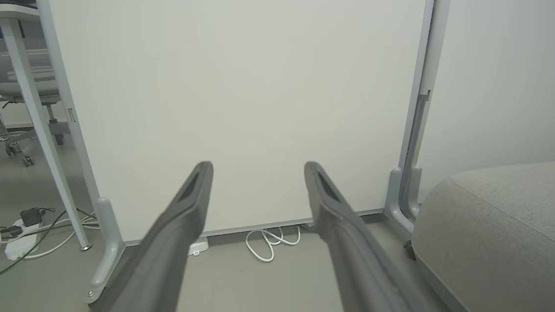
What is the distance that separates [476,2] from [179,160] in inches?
38.54

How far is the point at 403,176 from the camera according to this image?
873 millimetres

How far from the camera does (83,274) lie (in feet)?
2.336

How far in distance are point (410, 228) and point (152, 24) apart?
961 mm

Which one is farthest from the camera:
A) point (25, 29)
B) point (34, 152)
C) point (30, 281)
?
point (34, 152)

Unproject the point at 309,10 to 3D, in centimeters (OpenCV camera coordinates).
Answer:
(8.2, -37.4, 60.5)

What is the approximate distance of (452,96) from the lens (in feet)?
2.576

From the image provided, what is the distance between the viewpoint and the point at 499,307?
422 mm

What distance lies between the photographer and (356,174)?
82.4 cm

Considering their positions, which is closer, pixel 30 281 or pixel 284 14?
pixel 284 14

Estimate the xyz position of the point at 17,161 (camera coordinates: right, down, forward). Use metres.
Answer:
(-1.936, 0.041, 1.621)

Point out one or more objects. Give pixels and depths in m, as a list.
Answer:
- seat (507, 212): 0.442 m

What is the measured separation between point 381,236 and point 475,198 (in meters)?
0.430

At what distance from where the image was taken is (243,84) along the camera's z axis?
64.1cm

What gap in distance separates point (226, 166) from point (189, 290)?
36.7 centimetres

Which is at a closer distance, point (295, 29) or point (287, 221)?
point (295, 29)

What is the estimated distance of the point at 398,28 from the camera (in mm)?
668

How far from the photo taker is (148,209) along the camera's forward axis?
0.720m
